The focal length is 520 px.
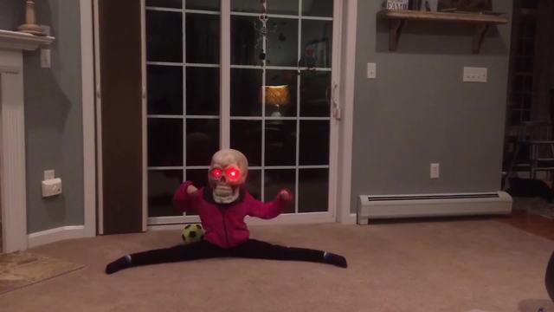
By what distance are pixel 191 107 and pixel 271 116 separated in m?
0.58

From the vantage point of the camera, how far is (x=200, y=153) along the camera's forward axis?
3766 mm

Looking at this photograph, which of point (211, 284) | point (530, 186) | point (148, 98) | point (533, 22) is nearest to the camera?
point (211, 284)

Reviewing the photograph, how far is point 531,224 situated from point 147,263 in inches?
114

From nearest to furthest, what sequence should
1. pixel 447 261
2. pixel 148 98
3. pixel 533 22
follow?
pixel 447 261 → pixel 148 98 → pixel 533 22

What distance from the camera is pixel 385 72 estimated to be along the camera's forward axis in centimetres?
388

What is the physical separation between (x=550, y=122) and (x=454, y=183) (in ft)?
9.29

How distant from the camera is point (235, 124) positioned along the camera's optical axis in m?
3.77

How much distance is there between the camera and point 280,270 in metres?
2.78

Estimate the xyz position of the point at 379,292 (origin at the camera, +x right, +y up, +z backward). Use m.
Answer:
(0.49, -0.65, -2.50)

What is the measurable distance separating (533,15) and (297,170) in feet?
16.0

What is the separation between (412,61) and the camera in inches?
154

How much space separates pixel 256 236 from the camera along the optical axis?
3.51 metres

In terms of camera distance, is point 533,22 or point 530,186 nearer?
point 530,186

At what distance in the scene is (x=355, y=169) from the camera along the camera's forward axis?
3.90 meters

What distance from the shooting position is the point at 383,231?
3684 mm

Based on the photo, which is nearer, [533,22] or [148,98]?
[148,98]

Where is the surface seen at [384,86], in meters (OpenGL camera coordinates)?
(0.80, 0.52, -3.90)

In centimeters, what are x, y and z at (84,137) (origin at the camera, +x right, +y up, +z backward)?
(-122, 12, -332)

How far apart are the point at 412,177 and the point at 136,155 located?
206 centimetres

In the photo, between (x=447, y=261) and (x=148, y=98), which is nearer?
(x=447, y=261)

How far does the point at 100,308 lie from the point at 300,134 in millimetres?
2089

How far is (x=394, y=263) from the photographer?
9.71 ft
